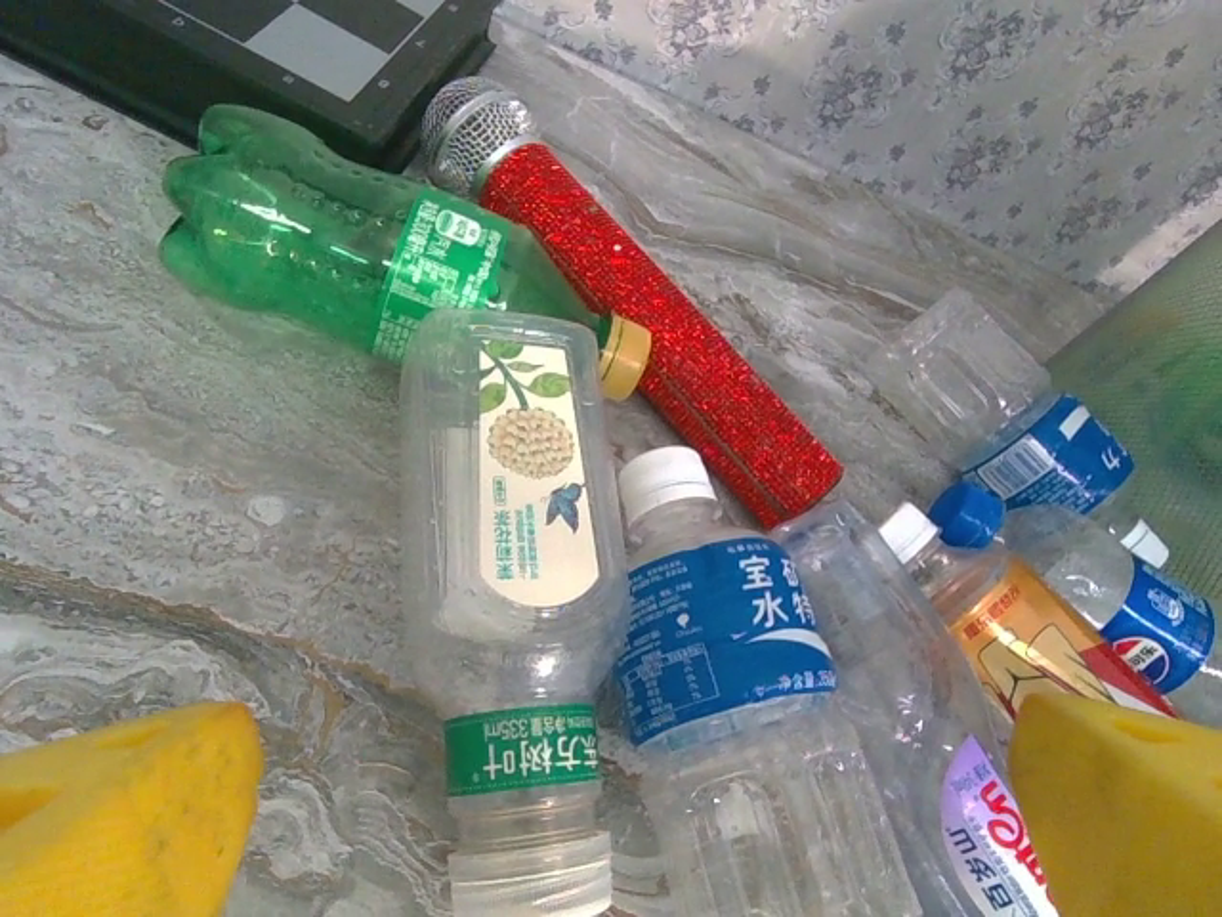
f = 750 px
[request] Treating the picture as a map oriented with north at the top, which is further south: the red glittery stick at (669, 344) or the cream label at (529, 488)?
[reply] the cream label
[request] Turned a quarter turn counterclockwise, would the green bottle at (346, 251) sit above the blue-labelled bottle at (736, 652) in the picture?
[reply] no
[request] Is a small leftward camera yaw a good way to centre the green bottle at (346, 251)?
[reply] yes
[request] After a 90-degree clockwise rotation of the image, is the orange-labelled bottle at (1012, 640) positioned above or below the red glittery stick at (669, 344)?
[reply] below
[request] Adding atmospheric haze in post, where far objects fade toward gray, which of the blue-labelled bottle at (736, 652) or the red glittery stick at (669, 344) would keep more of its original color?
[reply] the blue-labelled bottle
